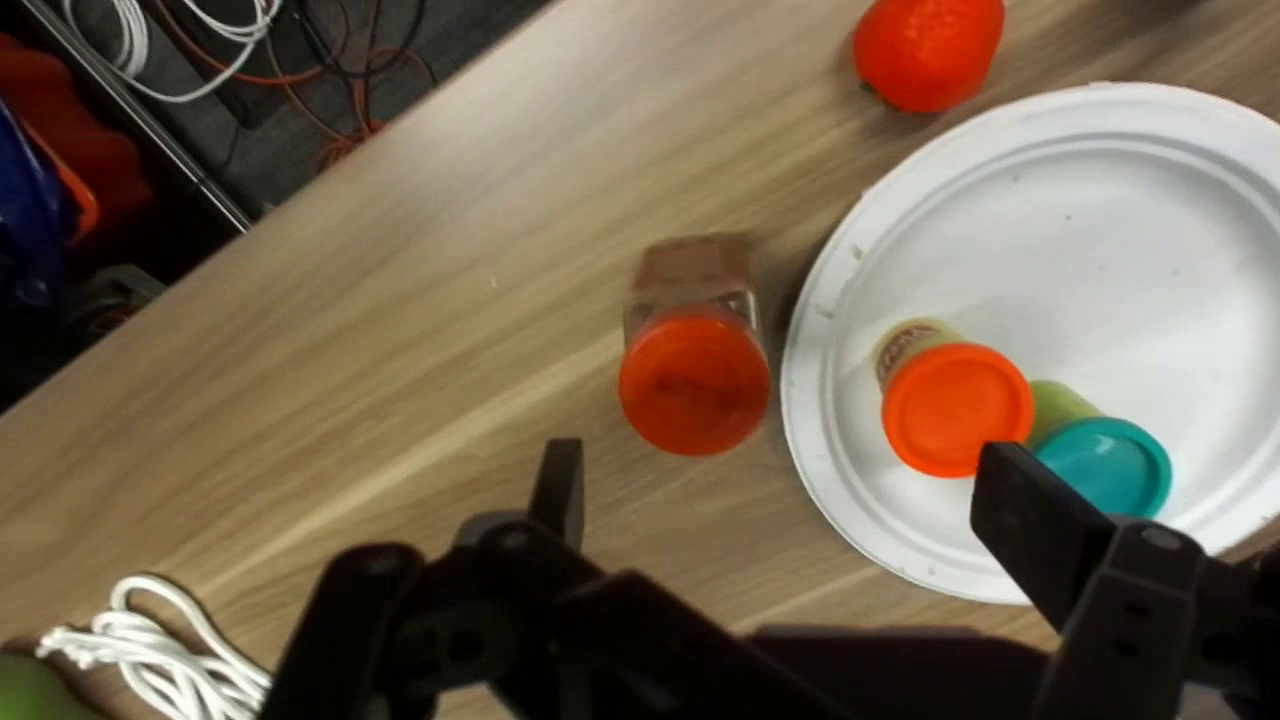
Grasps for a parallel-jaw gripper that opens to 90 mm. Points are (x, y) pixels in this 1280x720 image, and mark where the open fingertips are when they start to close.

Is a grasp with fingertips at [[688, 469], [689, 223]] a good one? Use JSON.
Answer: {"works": true}

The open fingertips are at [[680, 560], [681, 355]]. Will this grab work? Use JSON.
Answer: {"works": false, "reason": "finger_hits_object"}

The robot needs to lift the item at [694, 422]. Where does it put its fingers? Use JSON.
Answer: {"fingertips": [[598, 369], [798, 336]]}

